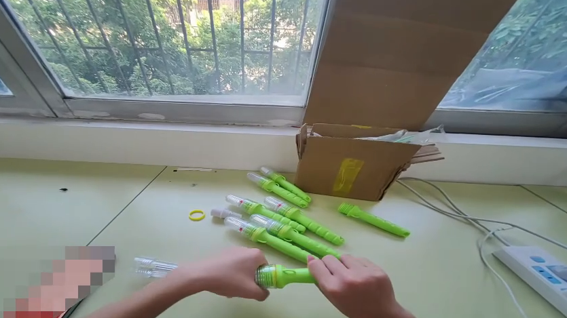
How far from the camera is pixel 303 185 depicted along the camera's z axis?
0.51 meters

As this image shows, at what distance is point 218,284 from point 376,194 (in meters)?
0.42

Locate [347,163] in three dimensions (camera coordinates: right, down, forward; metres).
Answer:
(0.134, 0.017, 0.471)

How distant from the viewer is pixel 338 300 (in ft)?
0.70

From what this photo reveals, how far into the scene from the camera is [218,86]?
541.0cm

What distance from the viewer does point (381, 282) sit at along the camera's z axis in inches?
8.61

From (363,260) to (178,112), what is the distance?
0.58 m

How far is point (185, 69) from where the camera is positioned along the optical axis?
4.92 m

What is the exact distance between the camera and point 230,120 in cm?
58.1

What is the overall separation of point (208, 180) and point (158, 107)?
281mm

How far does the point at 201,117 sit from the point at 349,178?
1.391 ft

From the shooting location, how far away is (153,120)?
58.2cm

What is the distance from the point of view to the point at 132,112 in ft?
1.84

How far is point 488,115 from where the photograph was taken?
0.66 metres

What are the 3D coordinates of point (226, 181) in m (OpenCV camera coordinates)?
(-0.149, 0.077, 0.533)

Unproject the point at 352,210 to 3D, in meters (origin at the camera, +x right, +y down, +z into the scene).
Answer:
(0.144, 0.144, 0.443)
